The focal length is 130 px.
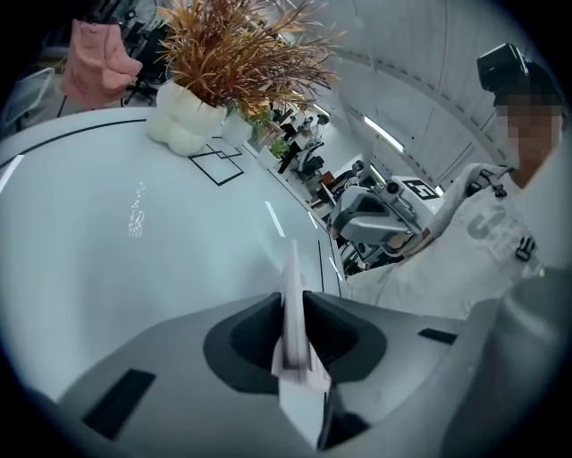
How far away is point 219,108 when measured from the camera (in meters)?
0.13

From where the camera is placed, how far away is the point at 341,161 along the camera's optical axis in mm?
4037

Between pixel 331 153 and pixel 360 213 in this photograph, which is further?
pixel 331 153

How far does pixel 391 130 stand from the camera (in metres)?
2.11

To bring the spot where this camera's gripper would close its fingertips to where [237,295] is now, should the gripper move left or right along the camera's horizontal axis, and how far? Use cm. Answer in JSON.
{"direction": "left", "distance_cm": 5.9}

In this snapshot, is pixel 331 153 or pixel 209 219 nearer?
pixel 209 219

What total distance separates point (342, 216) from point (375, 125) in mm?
3512

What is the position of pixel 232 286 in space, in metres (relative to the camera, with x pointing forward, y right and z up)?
(0.122, -0.056, -0.058)

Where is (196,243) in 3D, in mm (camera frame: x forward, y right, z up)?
(116, -90, -16)

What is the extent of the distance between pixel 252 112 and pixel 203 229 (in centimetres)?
25.3

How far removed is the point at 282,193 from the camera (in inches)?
14.20

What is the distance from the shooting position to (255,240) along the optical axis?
0.18 metres

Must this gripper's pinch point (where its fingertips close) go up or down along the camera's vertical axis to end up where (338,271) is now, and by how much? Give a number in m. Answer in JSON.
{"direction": "down", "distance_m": 0.067}

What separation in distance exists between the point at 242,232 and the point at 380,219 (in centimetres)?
16.7

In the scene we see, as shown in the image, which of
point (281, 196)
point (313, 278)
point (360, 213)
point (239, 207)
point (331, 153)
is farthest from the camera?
point (331, 153)

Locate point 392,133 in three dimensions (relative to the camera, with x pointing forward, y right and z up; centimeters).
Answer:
(211.9, 221.7, 201.7)

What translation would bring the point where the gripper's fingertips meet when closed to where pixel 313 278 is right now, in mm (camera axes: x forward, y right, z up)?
(129, 37, -41)

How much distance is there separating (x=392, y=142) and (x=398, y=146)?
0.467ft

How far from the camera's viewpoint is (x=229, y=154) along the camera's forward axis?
25.9 centimetres

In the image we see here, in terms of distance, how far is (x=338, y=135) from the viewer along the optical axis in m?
4.02

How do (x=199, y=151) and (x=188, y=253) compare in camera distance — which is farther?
(x=199, y=151)

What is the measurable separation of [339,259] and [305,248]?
7.38 inches

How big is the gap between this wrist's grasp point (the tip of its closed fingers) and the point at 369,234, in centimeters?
8.9

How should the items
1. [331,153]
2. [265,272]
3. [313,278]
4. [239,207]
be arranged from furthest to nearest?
[331,153], [313,278], [239,207], [265,272]

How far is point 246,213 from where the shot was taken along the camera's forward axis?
0.20 meters

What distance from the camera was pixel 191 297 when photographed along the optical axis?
0.09m

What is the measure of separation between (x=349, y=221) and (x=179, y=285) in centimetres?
15.4
